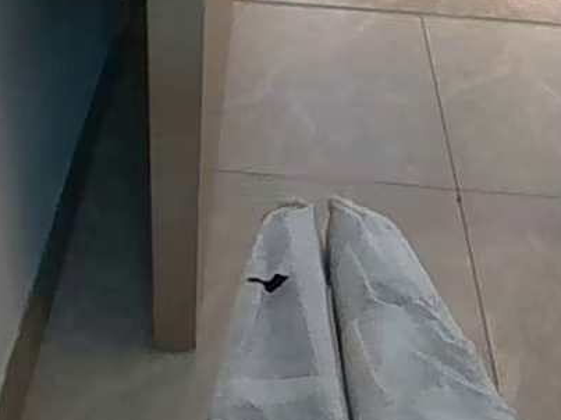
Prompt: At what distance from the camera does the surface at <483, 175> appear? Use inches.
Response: Approx. 60.0in

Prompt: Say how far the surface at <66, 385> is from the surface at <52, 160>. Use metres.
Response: Approx. 0.310m

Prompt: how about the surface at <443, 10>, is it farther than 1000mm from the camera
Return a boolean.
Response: True

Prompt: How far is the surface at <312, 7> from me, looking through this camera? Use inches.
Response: Approx. 76.9in

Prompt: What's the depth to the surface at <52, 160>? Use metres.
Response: Approx. 1.215m

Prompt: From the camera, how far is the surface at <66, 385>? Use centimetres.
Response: Approx. 110.0cm

